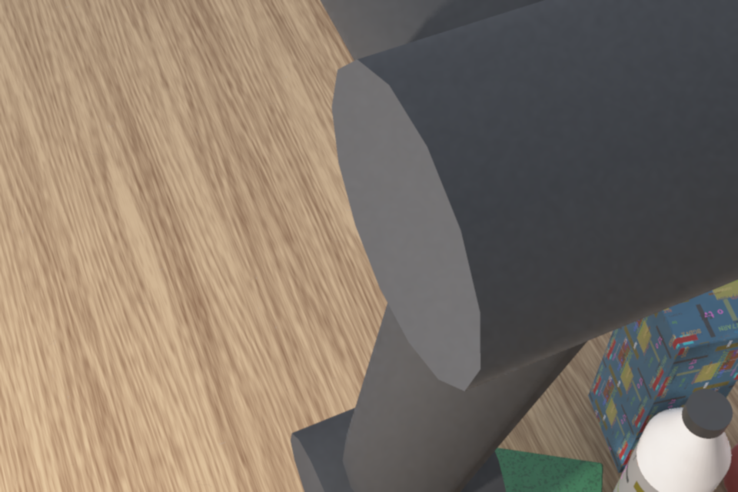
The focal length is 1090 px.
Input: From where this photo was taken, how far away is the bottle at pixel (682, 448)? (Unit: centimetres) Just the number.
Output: 73.3
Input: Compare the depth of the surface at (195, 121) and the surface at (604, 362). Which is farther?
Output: surface at (195, 121)
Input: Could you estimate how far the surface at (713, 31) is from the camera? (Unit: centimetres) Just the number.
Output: 28.2
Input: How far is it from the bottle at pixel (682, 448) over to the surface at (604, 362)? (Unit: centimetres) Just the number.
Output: 15.5
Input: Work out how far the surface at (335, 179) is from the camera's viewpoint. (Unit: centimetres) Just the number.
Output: 107.1
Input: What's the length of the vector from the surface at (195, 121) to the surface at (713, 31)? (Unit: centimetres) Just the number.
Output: 87.4
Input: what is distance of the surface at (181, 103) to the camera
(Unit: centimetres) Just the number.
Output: 112.6
